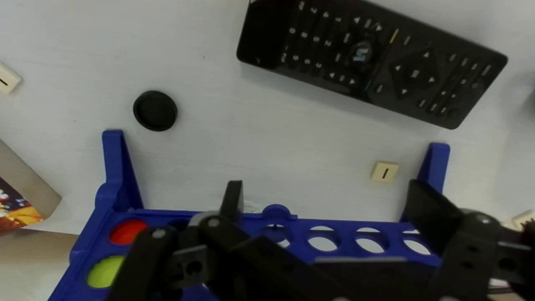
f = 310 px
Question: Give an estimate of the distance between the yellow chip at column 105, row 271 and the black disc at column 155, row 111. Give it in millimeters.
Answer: 115 millimeters.

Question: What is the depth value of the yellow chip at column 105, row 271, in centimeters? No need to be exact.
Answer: 19 centimeters.

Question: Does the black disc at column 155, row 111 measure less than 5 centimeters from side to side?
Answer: Yes.

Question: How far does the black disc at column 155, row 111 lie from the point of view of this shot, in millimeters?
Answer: 235 millimeters.

